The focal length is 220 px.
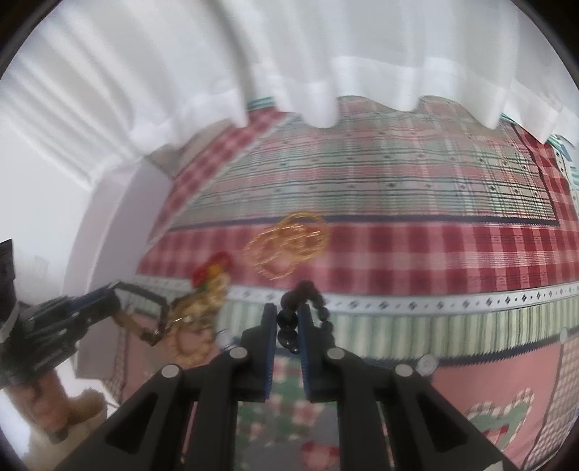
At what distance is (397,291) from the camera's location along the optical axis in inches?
8.52

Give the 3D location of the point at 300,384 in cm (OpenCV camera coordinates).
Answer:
(1.7, 15.1, 21.7)

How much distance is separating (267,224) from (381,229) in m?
0.150

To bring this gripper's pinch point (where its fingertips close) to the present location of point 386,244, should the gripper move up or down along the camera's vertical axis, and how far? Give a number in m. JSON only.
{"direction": "up", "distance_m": 0.043}

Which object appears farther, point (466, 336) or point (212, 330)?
point (212, 330)

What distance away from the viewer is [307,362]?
0.072 metres

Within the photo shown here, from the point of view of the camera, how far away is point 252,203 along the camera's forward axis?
0.329 metres

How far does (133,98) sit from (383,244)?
25.55 inches

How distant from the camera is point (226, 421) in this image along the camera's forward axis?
0.043 metres

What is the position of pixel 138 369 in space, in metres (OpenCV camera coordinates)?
(-0.278, 0.226, 0.306)

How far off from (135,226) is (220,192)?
185mm

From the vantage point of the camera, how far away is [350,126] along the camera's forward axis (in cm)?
31.6

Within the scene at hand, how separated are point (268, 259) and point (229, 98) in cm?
32.1

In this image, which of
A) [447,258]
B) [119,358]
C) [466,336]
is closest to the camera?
[466,336]

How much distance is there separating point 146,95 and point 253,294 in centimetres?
49.2

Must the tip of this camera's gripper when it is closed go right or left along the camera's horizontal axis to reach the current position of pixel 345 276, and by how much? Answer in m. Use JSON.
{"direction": "right", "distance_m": 0.066}

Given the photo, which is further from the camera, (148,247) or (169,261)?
(148,247)

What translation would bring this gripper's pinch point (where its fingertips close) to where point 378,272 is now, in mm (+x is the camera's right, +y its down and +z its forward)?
(102, -11, 102)

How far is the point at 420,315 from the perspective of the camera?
0.198 m

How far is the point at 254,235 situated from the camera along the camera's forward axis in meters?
0.307

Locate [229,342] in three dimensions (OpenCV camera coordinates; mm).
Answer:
(-73, 121, 265)

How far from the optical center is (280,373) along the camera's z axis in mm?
229

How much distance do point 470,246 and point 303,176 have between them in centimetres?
24.6

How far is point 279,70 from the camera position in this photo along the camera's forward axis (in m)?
0.290

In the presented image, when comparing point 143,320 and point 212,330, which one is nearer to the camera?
point 212,330

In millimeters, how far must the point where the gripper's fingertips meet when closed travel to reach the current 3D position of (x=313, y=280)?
130

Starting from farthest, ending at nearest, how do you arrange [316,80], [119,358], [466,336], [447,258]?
[119,358] → [316,80] → [447,258] → [466,336]
